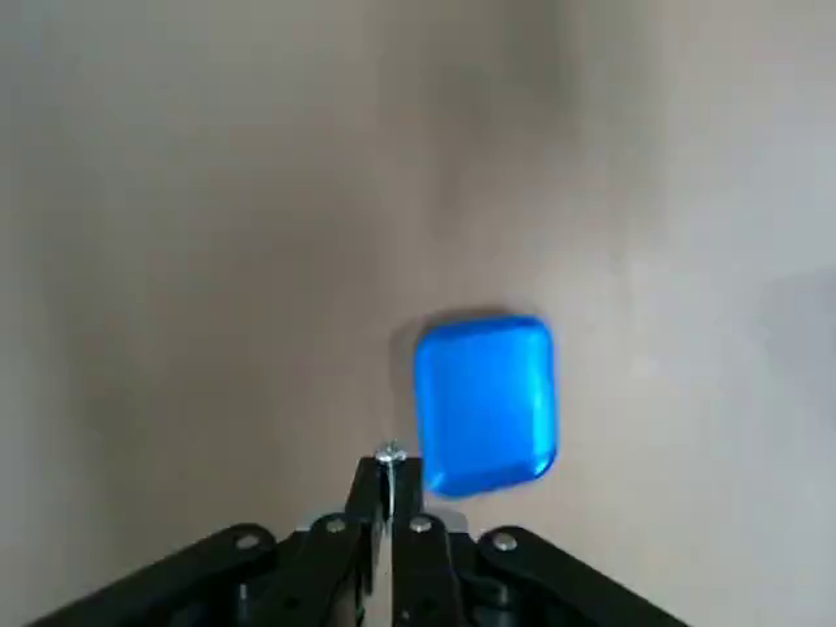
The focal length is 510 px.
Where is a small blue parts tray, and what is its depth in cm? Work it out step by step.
Pixel: (486, 402)
Opposite edges: (480, 317), (492, 491)
Size in pixels = √((492 - 480)² + (491 - 317)²) = 174 px
True size ≈ 10.2 cm
Depth = focal length × true size / size in pixels = 510 × 10.2 / 174 = 29.9 cm
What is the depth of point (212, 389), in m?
0.266
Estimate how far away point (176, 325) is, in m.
0.258
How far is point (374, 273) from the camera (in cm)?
28.0
